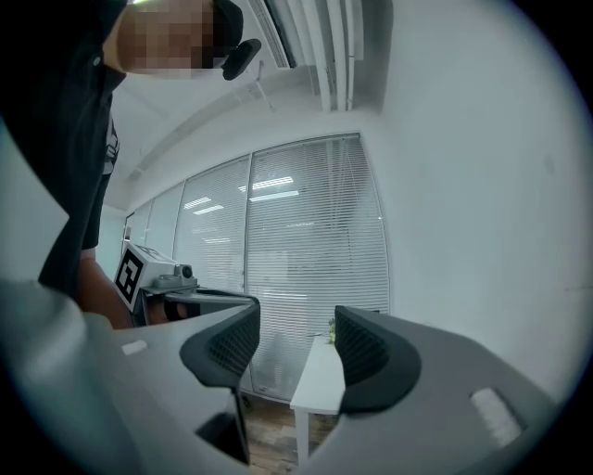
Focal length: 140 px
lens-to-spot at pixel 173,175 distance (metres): 1.790
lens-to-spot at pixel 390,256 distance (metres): 0.910
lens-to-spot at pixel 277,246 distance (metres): 1.141
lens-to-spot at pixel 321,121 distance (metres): 1.240
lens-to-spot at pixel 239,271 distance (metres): 1.173
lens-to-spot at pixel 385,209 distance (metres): 0.971
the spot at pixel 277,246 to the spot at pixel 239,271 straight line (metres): 0.418
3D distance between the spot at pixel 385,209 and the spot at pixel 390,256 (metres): 0.362
